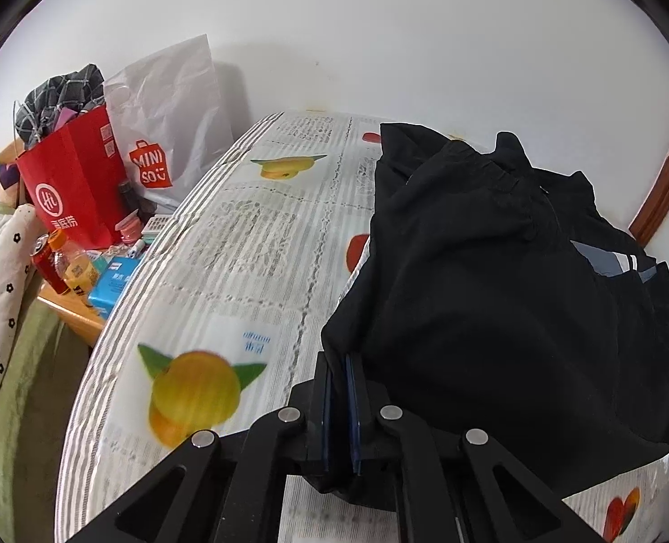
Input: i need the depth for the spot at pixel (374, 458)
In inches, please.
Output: Maybe 2.3 inches.
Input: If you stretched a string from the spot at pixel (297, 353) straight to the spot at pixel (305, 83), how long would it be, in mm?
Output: About 435 millimetres.
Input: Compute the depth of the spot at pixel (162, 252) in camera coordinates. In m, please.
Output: I'd say 0.199 metres.
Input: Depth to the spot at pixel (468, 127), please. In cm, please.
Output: Its depth is about 40.1 centimetres.
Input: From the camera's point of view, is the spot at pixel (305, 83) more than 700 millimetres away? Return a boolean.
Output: false
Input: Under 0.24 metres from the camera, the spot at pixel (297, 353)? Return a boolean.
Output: true
